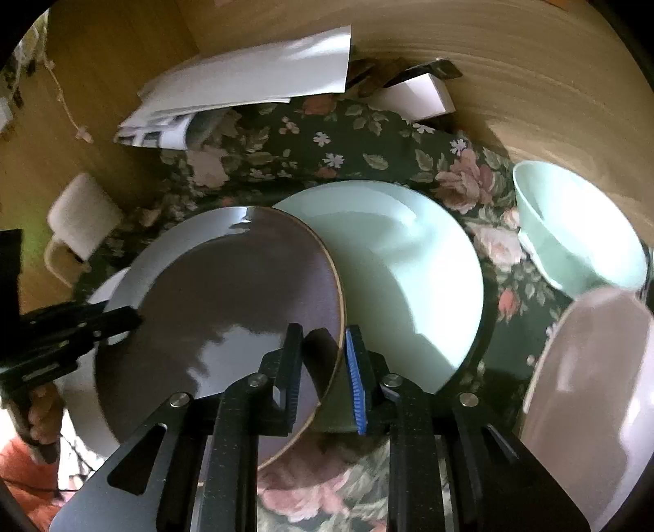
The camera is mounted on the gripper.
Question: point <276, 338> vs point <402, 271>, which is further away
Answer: Farther: point <402, 271>

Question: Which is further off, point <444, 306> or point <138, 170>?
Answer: I think point <138, 170>.

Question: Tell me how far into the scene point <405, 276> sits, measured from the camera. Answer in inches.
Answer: Looks like 6.4 in.

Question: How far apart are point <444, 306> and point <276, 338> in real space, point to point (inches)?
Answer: Straight line: 4.0 in.

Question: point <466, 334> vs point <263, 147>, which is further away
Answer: Point <263, 147>.

